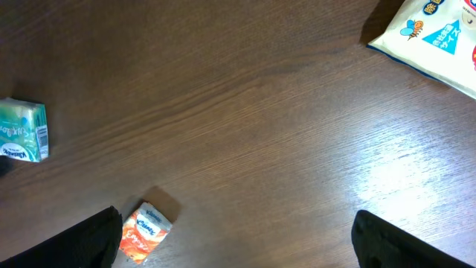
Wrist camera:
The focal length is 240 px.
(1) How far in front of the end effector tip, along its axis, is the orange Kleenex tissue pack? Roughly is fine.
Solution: ~177 mm.
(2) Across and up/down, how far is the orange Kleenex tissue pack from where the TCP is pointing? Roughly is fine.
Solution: Left by 126 mm and down by 186 mm.
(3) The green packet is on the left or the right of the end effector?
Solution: Left.
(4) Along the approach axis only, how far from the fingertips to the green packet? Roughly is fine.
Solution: ~199 mm.
